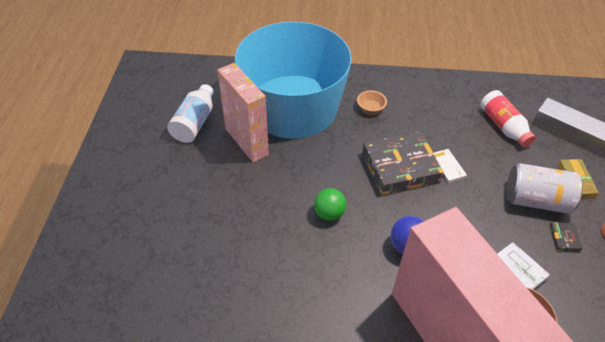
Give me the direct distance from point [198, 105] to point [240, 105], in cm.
14.7
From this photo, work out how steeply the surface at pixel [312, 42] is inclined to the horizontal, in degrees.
82
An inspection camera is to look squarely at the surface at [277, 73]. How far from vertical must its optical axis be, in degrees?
80
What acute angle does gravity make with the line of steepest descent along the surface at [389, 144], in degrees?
90
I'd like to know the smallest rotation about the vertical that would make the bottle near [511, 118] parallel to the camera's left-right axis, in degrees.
68
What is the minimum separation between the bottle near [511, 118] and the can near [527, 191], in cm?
8.0
